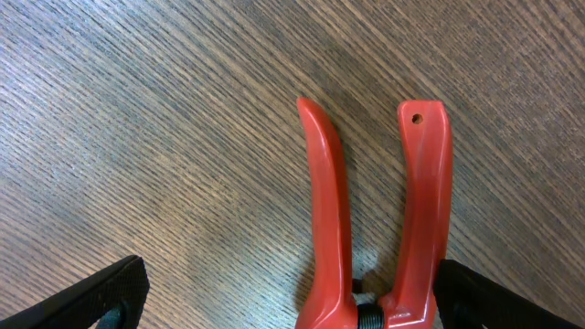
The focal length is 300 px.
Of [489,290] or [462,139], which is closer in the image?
[489,290]

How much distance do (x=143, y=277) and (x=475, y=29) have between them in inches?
5.30

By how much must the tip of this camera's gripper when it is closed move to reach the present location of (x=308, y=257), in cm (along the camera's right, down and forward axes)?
(0.8, 0.2, 2.3)

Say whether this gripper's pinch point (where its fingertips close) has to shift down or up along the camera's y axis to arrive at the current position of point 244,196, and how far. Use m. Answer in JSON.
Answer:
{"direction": "up", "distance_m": 0.023}

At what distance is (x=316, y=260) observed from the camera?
0.104 metres

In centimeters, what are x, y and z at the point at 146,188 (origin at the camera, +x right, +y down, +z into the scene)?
(-5.3, 0.9, 10.9)

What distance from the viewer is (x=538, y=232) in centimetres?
11.7

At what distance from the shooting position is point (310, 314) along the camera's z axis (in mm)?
109

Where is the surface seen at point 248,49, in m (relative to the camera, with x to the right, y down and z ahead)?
(-0.014, -0.037, 0.097)

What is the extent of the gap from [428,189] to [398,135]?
2.1cm

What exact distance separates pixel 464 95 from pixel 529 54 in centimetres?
2.4

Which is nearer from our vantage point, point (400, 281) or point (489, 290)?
point (489, 290)

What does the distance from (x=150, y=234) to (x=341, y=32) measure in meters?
0.101

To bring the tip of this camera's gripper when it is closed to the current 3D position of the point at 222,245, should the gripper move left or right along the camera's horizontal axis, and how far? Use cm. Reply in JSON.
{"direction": "left", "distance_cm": 2.6}

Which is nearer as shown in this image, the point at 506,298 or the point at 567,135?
the point at 506,298

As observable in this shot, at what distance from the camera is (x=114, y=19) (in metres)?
0.094

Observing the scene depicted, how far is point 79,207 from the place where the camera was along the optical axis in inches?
4.36

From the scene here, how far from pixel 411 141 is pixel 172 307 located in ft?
0.376

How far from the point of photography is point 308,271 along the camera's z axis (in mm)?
119

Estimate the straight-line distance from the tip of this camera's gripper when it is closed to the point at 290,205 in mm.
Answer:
26

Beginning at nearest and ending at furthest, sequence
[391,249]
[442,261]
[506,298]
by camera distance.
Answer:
[506,298] → [442,261] → [391,249]

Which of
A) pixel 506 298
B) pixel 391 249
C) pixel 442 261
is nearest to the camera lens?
pixel 506 298

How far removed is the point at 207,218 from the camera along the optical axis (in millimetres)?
113

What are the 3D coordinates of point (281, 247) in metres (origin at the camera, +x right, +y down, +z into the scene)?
(-0.003, 0.033, 0.116)

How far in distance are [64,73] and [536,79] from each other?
0.526 feet

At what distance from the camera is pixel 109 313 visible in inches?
3.15

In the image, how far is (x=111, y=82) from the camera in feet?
0.325
